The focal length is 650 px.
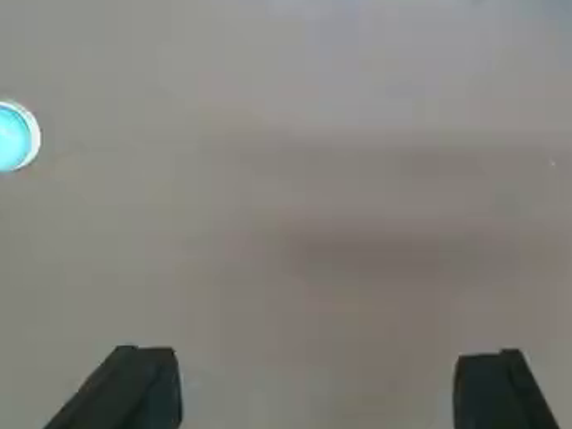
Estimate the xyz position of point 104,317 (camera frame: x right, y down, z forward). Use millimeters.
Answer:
(-171, 97, 652)

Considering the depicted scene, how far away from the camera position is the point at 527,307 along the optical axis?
595 millimetres

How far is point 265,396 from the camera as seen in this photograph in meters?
0.657

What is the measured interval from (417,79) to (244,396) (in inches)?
13.84

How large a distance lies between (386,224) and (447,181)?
0.226 feet

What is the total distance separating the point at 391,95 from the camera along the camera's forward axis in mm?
552

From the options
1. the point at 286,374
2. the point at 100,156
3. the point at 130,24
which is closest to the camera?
the point at 130,24

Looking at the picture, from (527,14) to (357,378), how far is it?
1.230 ft

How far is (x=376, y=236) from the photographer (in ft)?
1.943

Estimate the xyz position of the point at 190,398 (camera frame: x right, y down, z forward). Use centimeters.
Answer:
(-9.1, 17.9, 66.7)

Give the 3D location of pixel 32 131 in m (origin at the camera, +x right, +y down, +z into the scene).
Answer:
(-0.223, -0.076, 0.598)

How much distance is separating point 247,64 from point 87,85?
14.4 centimetres

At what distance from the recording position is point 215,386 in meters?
0.660

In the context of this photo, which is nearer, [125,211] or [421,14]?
[421,14]

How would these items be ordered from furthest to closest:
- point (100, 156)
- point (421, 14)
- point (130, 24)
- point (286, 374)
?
point (286, 374), point (100, 156), point (130, 24), point (421, 14)

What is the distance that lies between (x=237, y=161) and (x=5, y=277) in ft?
0.830

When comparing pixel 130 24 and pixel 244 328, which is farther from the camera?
pixel 244 328

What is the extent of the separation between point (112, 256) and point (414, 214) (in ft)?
0.932

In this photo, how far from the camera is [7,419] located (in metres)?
0.699

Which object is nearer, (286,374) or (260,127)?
(260,127)

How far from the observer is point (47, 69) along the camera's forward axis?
0.585 m

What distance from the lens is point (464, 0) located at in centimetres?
52.0

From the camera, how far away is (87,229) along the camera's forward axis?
0.626 meters
